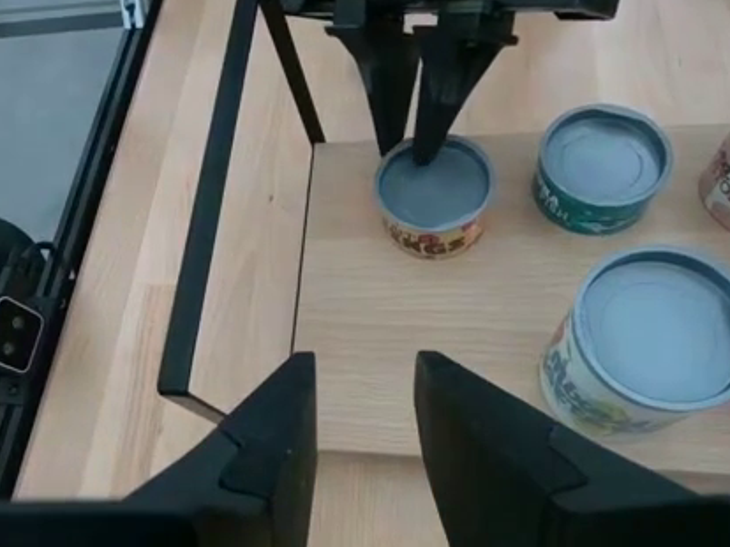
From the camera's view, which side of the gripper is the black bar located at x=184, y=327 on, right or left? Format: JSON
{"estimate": "left"}

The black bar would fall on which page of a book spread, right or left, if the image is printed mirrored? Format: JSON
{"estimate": "right"}

